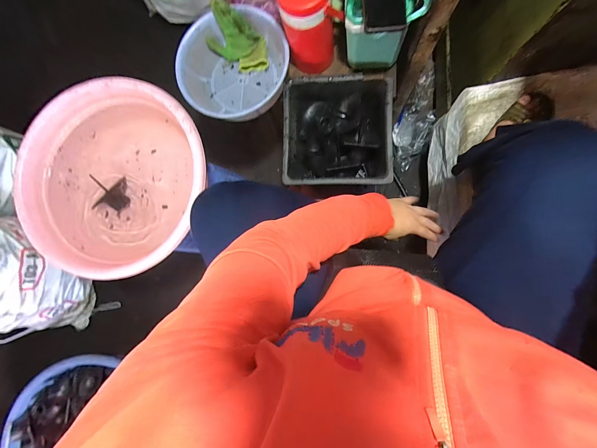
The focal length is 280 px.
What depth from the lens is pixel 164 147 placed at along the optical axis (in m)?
0.738

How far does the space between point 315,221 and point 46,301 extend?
1.178 meters

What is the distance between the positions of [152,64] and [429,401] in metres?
2.498

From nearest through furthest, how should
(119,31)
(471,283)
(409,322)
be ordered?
(409,322)
(471,283)
(119,31)

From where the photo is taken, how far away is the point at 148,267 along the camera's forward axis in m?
0.600

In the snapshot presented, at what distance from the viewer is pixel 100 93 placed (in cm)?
66.8

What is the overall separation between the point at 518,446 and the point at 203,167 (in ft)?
2.000

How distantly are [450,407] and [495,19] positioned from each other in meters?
0.912

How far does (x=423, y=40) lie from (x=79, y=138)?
2.733 ft

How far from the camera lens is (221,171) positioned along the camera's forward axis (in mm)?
835

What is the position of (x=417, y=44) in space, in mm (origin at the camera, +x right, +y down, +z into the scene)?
(267, -399, 602)

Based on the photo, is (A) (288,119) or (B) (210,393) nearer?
(B) (210,393)

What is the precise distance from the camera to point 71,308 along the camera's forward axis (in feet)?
3.864

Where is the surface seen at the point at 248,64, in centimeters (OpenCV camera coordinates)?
(-12.7, -41.8, 73.2)

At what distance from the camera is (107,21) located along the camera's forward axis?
5.718 feet

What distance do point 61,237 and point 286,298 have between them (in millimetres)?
673

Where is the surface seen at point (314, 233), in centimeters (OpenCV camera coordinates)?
(2.2, 1.2, 37.2)

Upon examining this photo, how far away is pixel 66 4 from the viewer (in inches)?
61.84

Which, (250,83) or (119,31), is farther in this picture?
(119,31)

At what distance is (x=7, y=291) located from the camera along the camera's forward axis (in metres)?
0.939

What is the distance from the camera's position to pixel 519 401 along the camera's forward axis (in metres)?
0.170

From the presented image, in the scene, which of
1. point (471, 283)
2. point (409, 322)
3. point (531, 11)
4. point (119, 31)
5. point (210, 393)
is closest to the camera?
point (210, 393)
